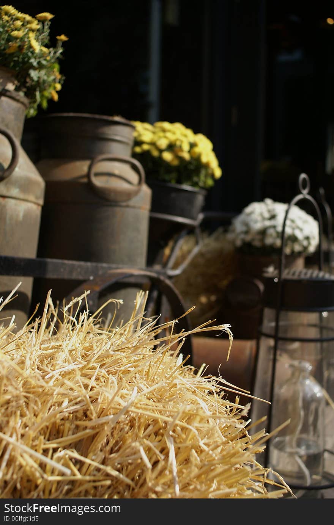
### To pick up the tall metal milk can located at (92, 200), how wide is it across?
0.9 ft

### I need to know which of the metal flower pot located at (171, 215) and the tall metal milk can located at (92, 200) is farther from the camera.
The metal flower pot

### Based on this photo, what's the distance between the metal flower pot located at (171, 215) and the tall metal milk can located at (92, 200)?
1.4 ft

### Tell me the actual length of the metal flower pot located at (171, 215).
0.9 ft

